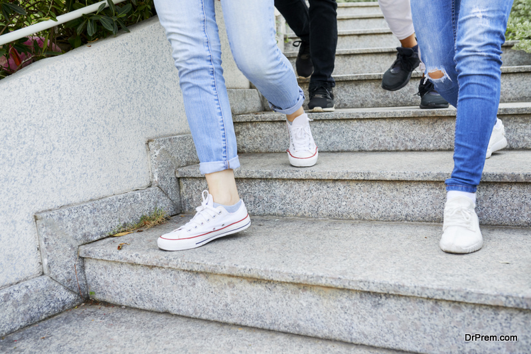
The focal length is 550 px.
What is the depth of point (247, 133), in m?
2.08
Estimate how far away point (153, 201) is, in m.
1.77
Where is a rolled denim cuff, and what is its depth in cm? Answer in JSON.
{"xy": [218, 166], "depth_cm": 148.7}
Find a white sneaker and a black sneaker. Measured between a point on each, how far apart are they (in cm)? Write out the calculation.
White sneaker: at (206, 226), depth ≈ 149.6 cm
Black sneaker: at (401, 69), depth ≈ 210.6 cm
Offset across the image ≈ 87.0 cm
Depth offset = 210.6 − 149.6 = 61.0 cm
Distance = √(offset across the image² + depth offset²) = √(87.0² + 61.0²) = 106.3 cm
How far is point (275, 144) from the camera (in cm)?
205.4
